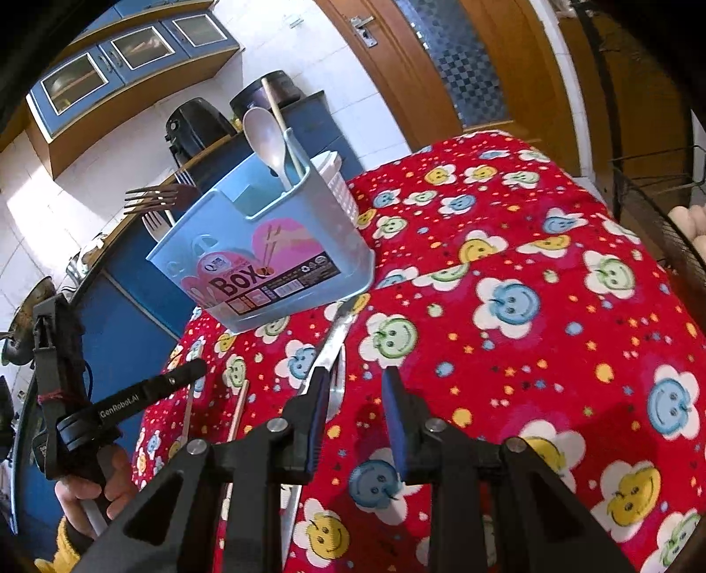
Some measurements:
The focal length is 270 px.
[request] Can you measure the white spoon @ x=265, y=137 to the knife @ x=329, y=348? Reply in plain English.
[reply] It's about 6.8 inches.
[request] Give me the range from the camera to the white spoon @ x=265, y=137. Reply in plain English.
[reply] Somewhere near 6.9 inches.
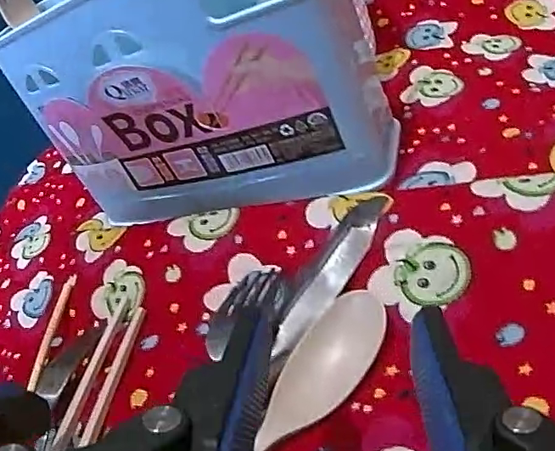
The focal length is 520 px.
[request] Can you measure the spot at x=9, y=221 to the spot at x=157, y=397? Reply in plain English.
[reply] It's about 11.2 inches.
[request] Give me the range from the camera to the spot at x=244, y=385. Reply in plain English.
[reply] Somewhere near 3.8 inches.
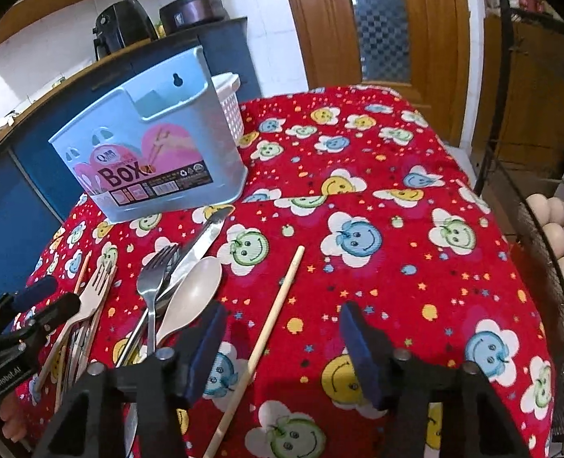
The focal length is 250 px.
[request] Can you measure the spot at x=366, y=271 to the spot at x=420, y=108? Reply in plain English.
[reply] It's about 52.3 inches.
[request] Give me the range from the camera to the spot at x=420, y=108. Reply in plain English.
[reply] Somewhere near 41.9 inches.
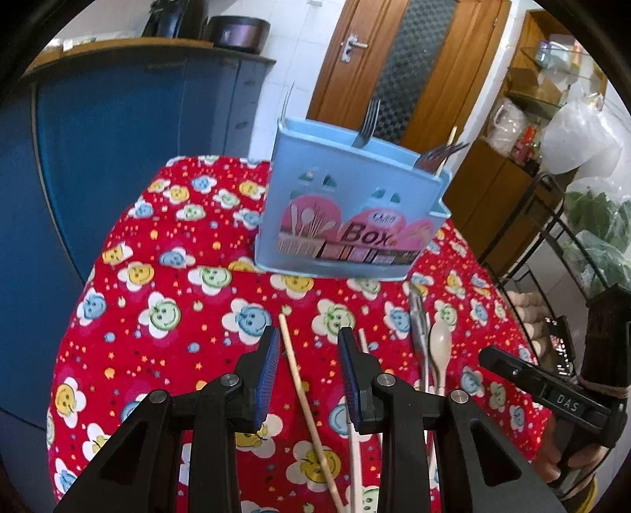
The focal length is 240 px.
[request] Can you measure the red flowered tablecloth @ x=165, y=300 to the blue cabinet @ x=118, y=158? Reply in plain English.
[reply] It's about 18.4 inches.
[request] Give me the range from the camera to the light-blue utensil box @ x=347, y=221. Reply in plain English.
[reply] Somewhere near 8.1 inches.
